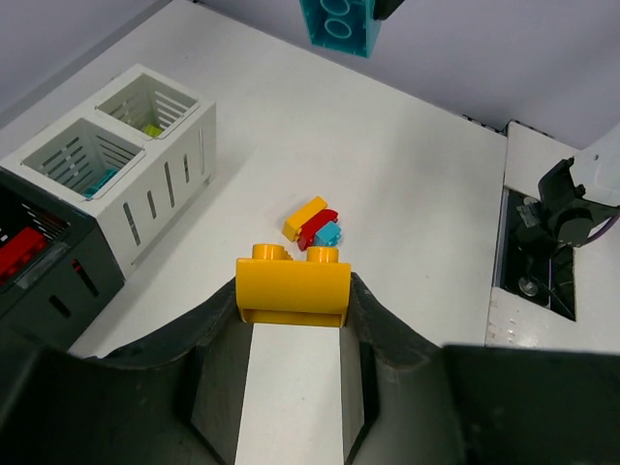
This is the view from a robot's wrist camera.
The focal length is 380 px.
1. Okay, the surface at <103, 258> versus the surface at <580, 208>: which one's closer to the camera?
The surface at <103, 258> is in front.
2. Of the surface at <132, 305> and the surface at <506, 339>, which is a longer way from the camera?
The surface at <506, 339> is farther.
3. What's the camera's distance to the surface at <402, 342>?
Roughly 8.1 cm from the viewpoint.
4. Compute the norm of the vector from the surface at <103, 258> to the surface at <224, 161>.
About 24.2 cm apart.
